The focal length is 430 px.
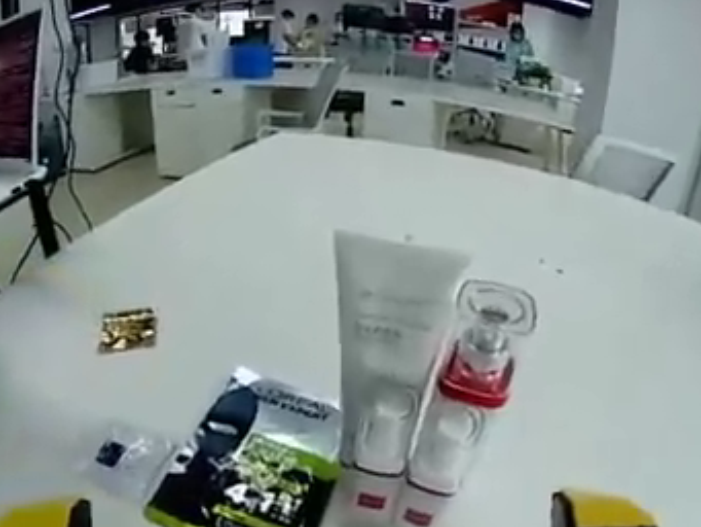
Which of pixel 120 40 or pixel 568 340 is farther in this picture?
pixel 120 40

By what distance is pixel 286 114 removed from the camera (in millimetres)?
2698

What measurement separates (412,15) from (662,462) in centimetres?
532.3

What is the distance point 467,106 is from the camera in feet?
7.613

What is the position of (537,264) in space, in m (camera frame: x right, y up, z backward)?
(0.272, 0.003, -0.590)

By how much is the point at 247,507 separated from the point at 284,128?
269.4 cm

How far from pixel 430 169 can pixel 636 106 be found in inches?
80.68

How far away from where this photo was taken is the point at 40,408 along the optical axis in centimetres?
30.1

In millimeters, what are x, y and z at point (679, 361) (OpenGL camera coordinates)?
(408, -105, -410)

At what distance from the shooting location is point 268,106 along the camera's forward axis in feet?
9.251

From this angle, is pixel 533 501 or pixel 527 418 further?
pixel 527 418

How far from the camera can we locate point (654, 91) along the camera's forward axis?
1.984 metres

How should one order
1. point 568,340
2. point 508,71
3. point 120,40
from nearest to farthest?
point 568,340 < point 508,71 < point 120,40

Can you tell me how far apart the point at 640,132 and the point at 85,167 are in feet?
13.847

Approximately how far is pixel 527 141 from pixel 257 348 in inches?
179.54

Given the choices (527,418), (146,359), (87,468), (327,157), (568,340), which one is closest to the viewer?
(87,468)

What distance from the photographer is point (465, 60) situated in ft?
14.633

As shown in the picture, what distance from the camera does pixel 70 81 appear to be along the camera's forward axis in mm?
2939

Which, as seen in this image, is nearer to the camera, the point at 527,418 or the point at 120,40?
the point at 527,418

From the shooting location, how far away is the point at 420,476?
0.191 meters

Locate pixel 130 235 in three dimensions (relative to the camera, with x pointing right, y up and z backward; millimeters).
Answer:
(-339, 50, -610)

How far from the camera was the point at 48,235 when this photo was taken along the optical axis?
67.7 centimetres

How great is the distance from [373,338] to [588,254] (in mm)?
584
